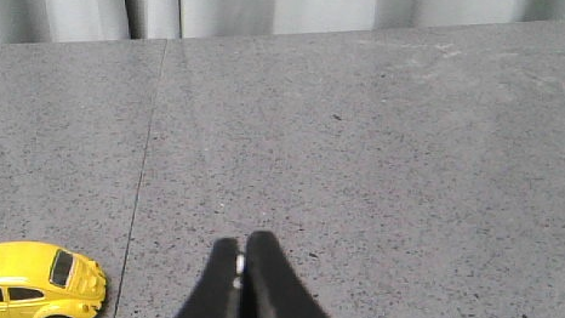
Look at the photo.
> Sideways distance, fingertips to the yellow beetle (inches)?
Left: 4.9 in
> Question for the scene: gripper goes 4 in ahead in its facing direction — is the yellow beetle still beyond it?
Yes
